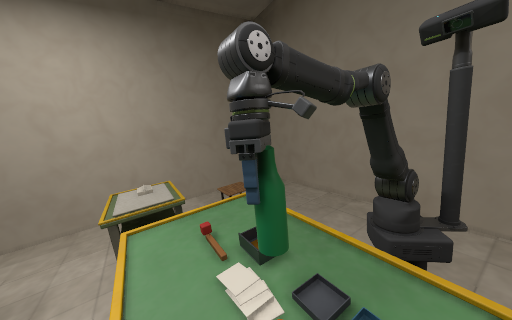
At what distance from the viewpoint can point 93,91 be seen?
9.353 ft

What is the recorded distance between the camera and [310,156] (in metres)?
3.526

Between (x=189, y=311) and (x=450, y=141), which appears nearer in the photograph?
(x=189, y=311)

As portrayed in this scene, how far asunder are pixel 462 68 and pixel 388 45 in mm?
2098

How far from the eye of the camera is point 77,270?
202.4 centimetres

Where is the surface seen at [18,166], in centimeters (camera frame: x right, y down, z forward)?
(-315.0, 8.6, 252.0)

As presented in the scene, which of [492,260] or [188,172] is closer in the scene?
[492,260]

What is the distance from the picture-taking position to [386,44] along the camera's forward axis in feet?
7.257

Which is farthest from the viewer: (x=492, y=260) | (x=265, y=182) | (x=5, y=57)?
(x=5, y=57)

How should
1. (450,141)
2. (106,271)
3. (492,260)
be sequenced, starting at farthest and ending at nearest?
1. (106,271)
2. (492,260)
3. (450,141)

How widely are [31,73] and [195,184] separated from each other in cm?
272.4

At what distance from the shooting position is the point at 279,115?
402.1 cm

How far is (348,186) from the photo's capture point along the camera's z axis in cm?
299.1

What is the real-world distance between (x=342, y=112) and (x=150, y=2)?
11.723ft

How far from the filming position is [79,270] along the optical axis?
6.628 feet

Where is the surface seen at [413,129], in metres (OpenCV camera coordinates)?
(1.789, -0.346, 2.159)

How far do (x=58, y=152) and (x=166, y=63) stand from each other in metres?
2.112

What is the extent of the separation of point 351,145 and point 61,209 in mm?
4369

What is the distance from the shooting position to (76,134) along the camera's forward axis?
2.795m

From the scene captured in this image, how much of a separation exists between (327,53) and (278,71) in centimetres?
309.6

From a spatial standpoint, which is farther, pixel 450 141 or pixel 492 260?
pixel 492 260

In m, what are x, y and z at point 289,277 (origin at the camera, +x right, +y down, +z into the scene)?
(0.099, 0.348, 0.562)

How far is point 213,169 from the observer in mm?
3989
